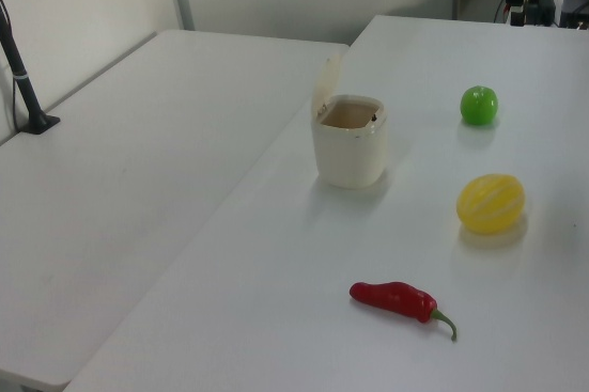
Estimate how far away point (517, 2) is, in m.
0.979
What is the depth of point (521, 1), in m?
0.976
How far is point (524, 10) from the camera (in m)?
1.007
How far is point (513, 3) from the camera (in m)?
0.984
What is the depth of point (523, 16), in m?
1.014
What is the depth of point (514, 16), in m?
1.013
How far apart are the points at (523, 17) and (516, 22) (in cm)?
1.2
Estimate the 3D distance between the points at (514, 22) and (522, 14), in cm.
1.7
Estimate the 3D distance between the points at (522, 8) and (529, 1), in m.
0.099
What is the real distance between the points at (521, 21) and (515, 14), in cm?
1.6
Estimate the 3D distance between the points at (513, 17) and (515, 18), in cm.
0.4
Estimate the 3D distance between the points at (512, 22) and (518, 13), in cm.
2.0
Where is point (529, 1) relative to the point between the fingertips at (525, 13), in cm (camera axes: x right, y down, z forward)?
1.6, -2.8, 2.9
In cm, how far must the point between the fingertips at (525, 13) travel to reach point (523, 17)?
5.2
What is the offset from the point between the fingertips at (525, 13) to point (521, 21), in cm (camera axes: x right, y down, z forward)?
-1.9, 2.5, -4.2
